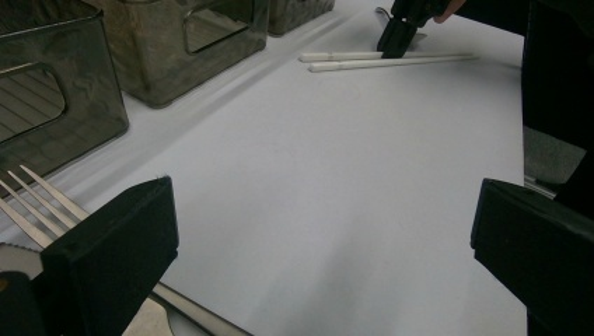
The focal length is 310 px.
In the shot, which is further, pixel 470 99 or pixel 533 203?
pixel 470 99

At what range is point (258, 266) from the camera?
15.8 cm

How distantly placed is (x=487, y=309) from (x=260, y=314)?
12.0 centimetres

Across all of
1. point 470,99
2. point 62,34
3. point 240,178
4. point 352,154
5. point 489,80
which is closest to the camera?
point 62,34

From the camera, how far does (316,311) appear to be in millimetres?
147

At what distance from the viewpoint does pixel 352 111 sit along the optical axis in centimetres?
26.8

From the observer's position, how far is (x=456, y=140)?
0.262 metres

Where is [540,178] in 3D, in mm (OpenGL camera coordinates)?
(954, -40, -1185)

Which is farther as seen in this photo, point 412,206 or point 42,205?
point 412,206

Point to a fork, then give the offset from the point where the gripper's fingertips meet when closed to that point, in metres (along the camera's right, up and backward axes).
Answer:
[63, 202], offset (-0.135, -0.011, -0.048)

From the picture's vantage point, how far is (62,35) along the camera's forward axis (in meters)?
0.147

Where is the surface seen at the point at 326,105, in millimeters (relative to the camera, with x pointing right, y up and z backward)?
(26, 55, -268)

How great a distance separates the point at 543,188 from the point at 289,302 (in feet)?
4.516

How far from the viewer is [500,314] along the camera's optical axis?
0.160 m

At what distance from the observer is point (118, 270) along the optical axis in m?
0.061

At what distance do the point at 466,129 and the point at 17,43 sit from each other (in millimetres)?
313

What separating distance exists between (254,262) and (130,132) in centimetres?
13.0

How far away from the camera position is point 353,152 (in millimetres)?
231
